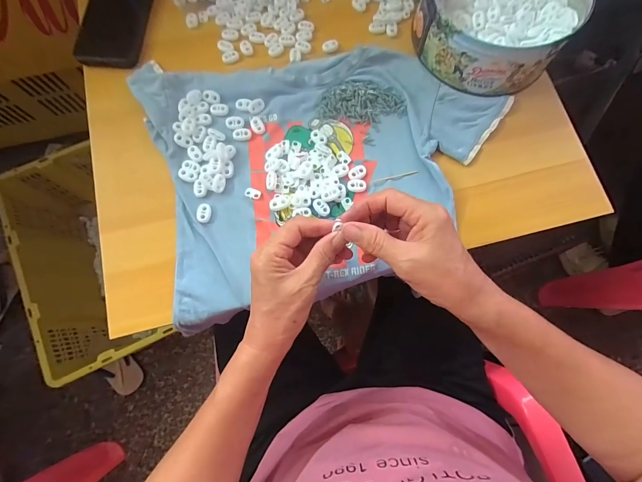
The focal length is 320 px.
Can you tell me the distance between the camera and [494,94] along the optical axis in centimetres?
40.9

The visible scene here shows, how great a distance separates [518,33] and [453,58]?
0.303 feet

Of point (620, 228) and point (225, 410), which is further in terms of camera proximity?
point (620, 228)

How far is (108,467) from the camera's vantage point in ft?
2.383

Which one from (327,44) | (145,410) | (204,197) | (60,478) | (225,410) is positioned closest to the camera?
(225,410)

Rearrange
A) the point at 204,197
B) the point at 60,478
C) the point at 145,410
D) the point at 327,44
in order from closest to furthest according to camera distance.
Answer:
the point at 204,197 → the point at 327,44 → the point at 60,478 → the point at 145,410

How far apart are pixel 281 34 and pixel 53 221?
0.667m

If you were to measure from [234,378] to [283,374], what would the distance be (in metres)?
0.219

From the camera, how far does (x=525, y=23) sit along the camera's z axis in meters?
0.391

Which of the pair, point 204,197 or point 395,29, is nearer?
point 204,197

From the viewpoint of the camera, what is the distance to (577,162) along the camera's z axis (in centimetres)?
39.2

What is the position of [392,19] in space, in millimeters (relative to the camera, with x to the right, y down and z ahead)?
(97, -304, 436)

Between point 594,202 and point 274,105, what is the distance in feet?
1.340

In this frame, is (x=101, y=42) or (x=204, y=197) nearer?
(x=204, y=197)

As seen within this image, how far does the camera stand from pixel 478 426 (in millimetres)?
367

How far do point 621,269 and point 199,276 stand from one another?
90.5 cm

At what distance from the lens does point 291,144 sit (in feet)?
1.287

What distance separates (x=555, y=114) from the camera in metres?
0.413

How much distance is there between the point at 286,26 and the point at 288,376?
0.496m

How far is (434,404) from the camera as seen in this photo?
1.216 ft

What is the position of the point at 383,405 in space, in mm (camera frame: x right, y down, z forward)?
(71, 189, 365)

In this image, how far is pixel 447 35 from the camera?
36.1 cm

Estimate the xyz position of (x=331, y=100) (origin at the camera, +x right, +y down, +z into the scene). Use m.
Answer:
(0.013, -0.180, 0.405)
